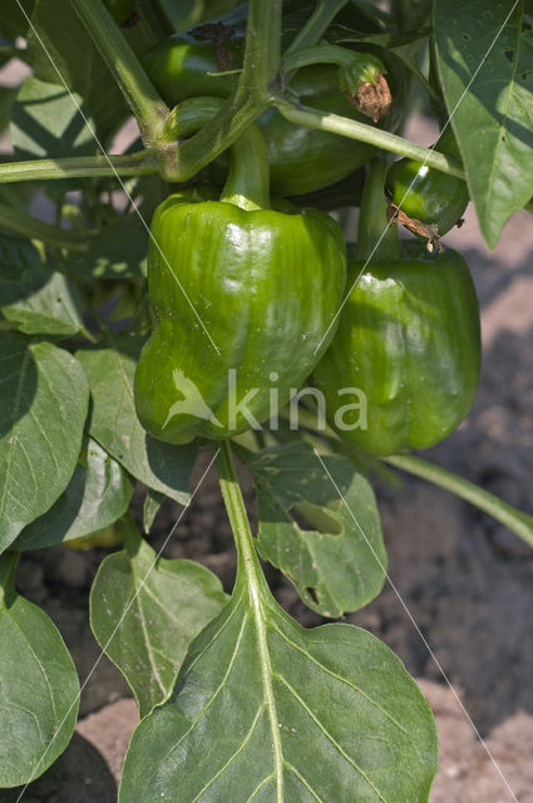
- farther from lens, the surface at column 85, row 97 or the plant stem @ column 366, row 136: the surface at column 85, row 97
- the large green leaf @ column 285, row 717 depth from viewpoint: 568 millimeters
- estimated 3D distance, the green leaf @ column 151, row 616 to the unripe pepper @ column 235, row 305: 150 millimeters
- the unripe pepper @ column 235, row 305 depth: 547 millimeters
